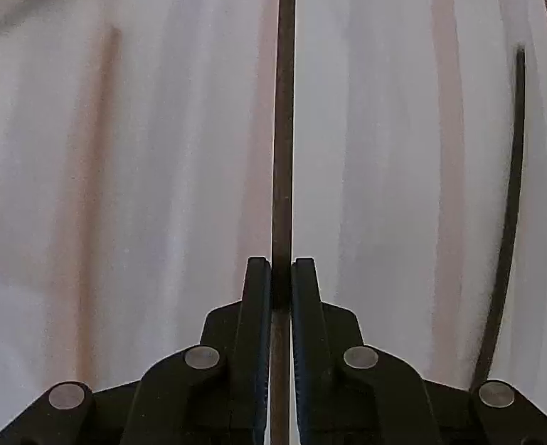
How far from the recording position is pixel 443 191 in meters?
0.22

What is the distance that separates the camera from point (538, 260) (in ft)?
0.70

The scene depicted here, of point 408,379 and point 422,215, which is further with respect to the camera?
point 422,215

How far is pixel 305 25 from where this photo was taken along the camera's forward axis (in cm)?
22.7

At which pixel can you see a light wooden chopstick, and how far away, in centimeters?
(98, 174), 22.2 centimeters

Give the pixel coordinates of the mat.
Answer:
(390, 138)

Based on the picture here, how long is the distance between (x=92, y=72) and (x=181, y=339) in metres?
0.16

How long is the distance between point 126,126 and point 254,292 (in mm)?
156

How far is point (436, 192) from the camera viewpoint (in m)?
0.22

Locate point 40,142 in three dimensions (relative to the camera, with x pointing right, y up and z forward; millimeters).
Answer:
(-135, 42, 224)

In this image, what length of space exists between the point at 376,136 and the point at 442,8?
9.6 cm

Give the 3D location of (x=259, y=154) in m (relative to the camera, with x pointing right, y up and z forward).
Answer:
(-0.007, 0.034, 0.221)

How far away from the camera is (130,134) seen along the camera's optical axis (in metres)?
0.22

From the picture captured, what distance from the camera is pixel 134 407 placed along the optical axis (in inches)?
2.59

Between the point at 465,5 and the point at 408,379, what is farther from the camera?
the point at 465,5

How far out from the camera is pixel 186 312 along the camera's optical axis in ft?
0.70

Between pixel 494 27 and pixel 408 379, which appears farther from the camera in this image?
pixel 494 27

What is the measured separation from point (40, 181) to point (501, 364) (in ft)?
0.90

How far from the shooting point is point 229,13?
22.9 cm
